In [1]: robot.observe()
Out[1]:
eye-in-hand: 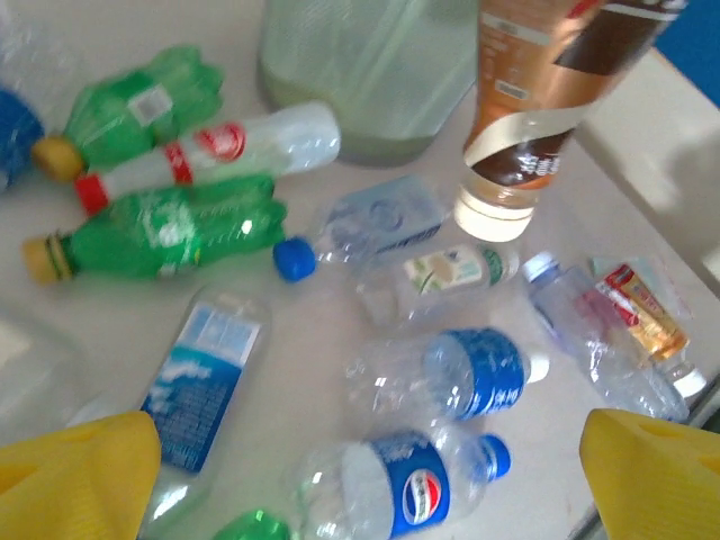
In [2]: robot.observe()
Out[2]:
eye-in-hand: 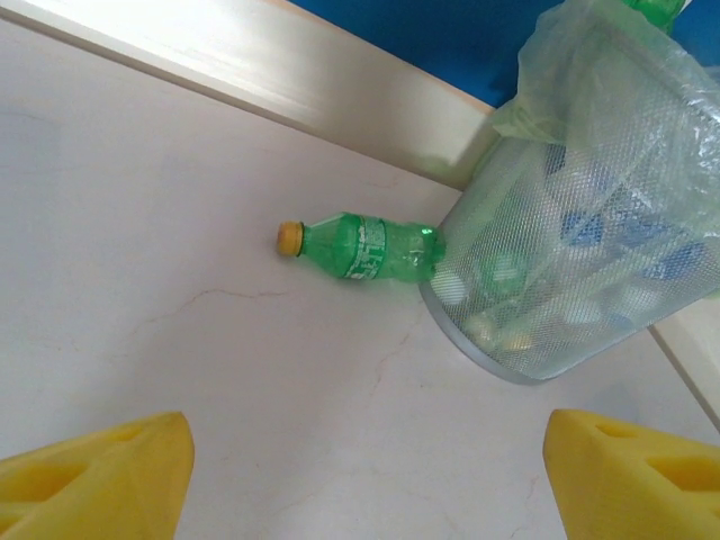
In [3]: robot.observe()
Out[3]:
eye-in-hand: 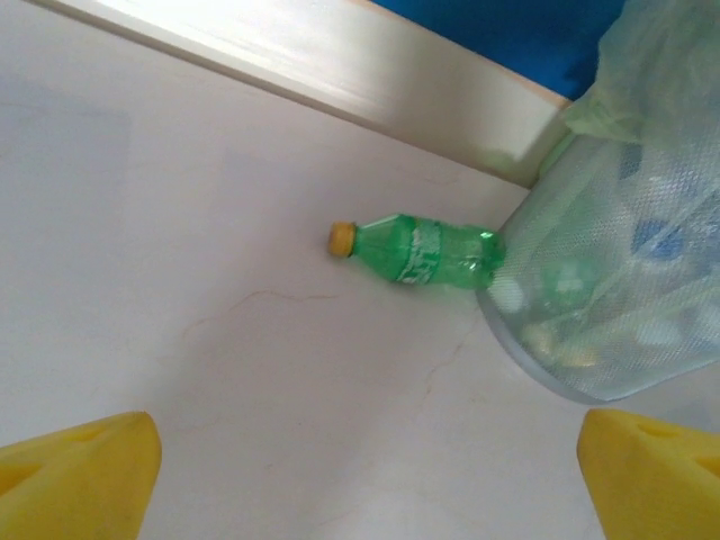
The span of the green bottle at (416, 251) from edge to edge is 6 cm.
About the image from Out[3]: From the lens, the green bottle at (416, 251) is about 38 cm away.
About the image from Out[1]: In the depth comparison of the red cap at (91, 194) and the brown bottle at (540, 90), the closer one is the brown bottle.
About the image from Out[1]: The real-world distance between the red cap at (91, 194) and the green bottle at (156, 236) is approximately 7 cm.
